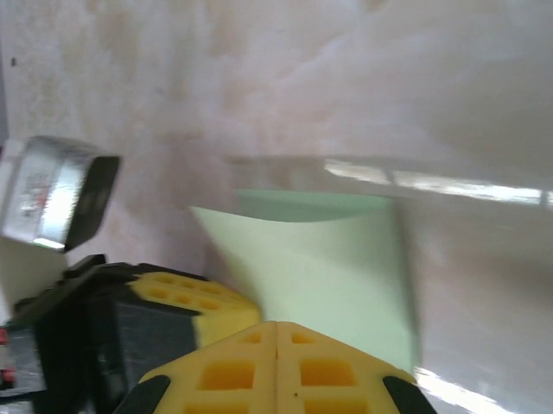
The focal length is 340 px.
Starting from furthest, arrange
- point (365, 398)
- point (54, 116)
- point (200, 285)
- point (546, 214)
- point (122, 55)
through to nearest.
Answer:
point (54, 116), point (122, 55), point (200, 285), point (546, 214), point (365, 398)

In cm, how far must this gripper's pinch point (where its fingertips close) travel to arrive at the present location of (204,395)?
3.8

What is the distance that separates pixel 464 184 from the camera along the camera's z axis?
0.345ft

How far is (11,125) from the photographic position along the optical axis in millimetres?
480

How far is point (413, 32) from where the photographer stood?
0.364ft

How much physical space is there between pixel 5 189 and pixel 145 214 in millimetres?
113

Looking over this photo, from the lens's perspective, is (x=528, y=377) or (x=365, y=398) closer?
(x=365, y=398)

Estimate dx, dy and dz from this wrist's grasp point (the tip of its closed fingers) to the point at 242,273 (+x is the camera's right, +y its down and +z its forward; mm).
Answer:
(-19, -2, 86)

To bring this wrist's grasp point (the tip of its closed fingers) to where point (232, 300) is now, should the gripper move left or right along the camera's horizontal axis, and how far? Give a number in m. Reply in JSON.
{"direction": "left", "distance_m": 0.023}

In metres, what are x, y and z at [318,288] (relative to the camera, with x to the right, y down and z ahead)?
(0.018, 0.034, 0.147)

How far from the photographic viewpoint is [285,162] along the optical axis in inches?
5.99

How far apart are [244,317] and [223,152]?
85 millimetres

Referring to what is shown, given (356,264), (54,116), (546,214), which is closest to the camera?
(546,214)

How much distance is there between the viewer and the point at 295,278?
155 millimetres

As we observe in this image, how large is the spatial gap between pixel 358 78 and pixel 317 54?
22 millimetres

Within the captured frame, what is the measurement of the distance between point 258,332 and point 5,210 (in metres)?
0.115

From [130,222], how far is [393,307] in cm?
20.6

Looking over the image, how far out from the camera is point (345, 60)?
128 millimetres

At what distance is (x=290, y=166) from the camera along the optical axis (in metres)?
0.151

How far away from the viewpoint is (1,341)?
0.400 feet

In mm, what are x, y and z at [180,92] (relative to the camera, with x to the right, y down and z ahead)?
(-57, -70, 201)

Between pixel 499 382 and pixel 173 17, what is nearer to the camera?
pixel 499 382

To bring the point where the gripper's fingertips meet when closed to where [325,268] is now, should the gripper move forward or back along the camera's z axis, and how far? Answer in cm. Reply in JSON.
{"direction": "forward", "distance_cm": 5.0}

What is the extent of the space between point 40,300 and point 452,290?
160mm

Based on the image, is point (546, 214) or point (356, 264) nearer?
point (546, 214)

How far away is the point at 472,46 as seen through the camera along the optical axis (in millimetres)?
100

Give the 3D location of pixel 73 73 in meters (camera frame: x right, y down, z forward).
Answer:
(-0.188, -0.127, 0.311)
